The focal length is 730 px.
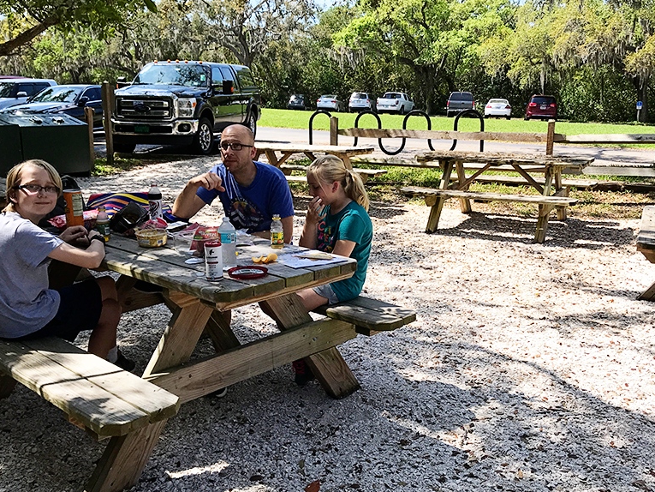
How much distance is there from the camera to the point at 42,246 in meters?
3.20

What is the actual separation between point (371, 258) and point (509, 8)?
4776 cm

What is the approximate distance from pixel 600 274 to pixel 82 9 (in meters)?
4.86

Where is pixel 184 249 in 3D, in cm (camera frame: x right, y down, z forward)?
(-75, 2, 385)

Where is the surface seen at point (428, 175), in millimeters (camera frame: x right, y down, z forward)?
(1723, -1204, 12378)

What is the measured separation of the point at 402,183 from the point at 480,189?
156cm

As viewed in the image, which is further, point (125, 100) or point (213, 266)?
point (125, 100)

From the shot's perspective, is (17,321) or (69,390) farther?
(17,321)

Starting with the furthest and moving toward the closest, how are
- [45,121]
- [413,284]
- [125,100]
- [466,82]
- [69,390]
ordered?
[466,82] → [125,100] → [45,121] → [413,284] → [69,390]

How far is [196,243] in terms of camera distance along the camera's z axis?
3746mm

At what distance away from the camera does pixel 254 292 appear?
3060 mm

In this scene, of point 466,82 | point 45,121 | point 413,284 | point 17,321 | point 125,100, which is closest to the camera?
point 17,321

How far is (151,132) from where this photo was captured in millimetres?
15017

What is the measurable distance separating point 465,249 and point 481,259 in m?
0.43

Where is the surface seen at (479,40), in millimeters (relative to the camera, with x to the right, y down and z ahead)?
(9753, -13120, 46336)

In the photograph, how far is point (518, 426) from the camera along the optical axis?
146 inches

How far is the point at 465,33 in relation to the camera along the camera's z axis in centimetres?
4613

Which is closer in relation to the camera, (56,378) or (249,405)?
(56,378)

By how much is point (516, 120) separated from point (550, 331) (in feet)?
106

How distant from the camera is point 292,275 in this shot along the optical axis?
10.7 ft

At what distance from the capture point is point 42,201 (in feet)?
11.0

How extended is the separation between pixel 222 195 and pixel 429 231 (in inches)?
158

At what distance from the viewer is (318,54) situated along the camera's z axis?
5215 centimetres
